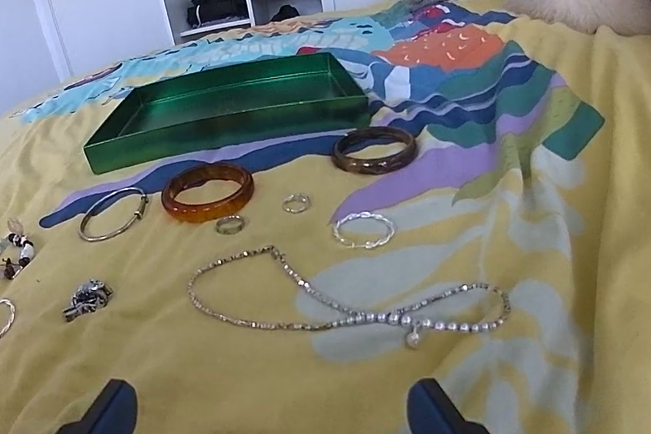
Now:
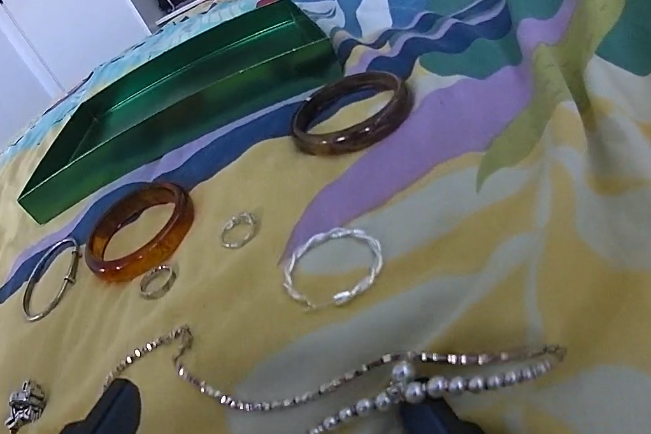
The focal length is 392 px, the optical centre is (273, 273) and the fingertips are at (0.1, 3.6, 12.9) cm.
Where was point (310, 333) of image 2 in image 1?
[350, 260]
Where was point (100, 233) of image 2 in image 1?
[173, 188]
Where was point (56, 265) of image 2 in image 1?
[119, 205]
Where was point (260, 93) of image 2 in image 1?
[302, 122]
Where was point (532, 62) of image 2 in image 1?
[500, 143]
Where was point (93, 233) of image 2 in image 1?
[167, 187]
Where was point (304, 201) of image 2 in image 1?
[343, 195]
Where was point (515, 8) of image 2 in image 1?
[500, 105]
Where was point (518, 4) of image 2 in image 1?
[503, 103]
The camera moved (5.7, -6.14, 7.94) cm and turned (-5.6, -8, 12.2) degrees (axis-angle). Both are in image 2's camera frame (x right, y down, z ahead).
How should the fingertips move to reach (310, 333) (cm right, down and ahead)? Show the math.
Match in image 1: (350, 260)
Lens distortion: small
Without the rotation = (350, 260) rotated by (5.6, 8, -12.2) degrees = (401, 198)
Parallax in y = 198 - 333 = -135 px
Pixels from centre = 198 - 273 = -75 px
Depth = (focal length * move down - pixels from centre * move ahead) / parallax = (392 * (-6.14) - (-75) * 7.94) / (-135) = (-2406.88 - (-595.5)) / (-135) = -1811.38 / (-135) = 13.4 cm
Right of the camera = (x - centre x) * depth / focal length = (310 - 273) * 13.4 / 392 = 1.3 cm
Down from the camera = (y - centre y) * depth / focal length = (333 - 273) * 13.4 / 392 = 2.1 cm
From the fingertips = (right, down, depth) - fingertips = (1.3, 2.1, 13.4) - (0.1, 3.6, 12.9) = (1.2, -1.5, 0.5) cm
Between the fingers? maybe
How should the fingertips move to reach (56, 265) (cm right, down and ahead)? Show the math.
Match in image 1: (119, 205)
Lens distortion: too large to triangulate
Depth ≈ 26.0 cm
Right of the camera ≈ -16.2 cm
Down from the camera ≈ -0.6 cm
From the fingertips = (right, down, depth) - fingertips = (-16.2, -0.6, 26.0) - (0.1, 3.6, 12.9) = (-16.3, -4.2, 13.1) cm
Between the fingers? no
